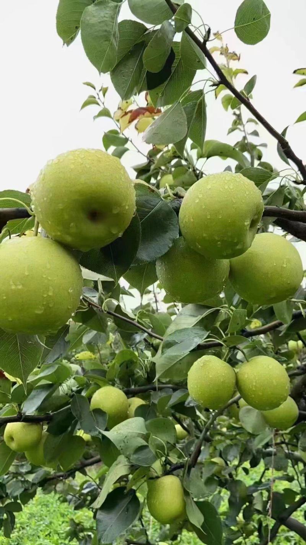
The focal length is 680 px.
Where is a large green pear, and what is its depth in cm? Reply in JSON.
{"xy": [84, 198], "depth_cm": 56.0}
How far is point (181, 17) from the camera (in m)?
0.633
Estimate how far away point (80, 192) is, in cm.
55.7
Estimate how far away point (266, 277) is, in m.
0.682
